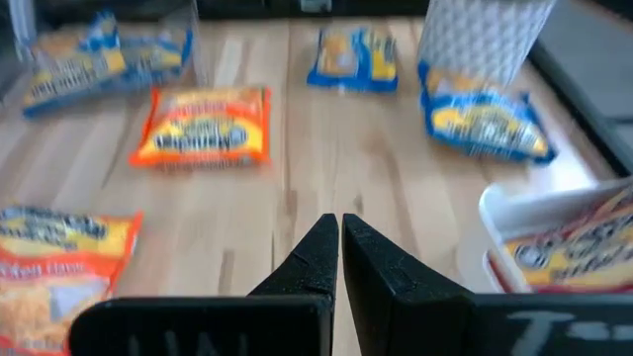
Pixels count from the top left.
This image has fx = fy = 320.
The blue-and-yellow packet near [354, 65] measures 10 cm across.
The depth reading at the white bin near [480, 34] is 35 cm.
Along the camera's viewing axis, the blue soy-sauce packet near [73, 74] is 37 cm out.
